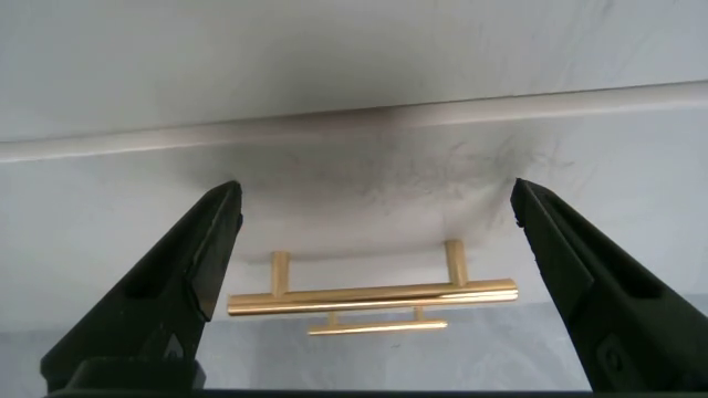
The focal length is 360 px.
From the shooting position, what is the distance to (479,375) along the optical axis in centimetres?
53.9
